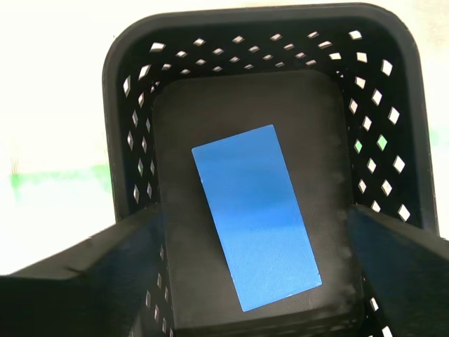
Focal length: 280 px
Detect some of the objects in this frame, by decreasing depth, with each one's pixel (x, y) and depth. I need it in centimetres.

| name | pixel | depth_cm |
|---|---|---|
| black plastic basket | [340, 87] | 17.5 |
| blue rectangular box | [248, 187] | 12.8 |

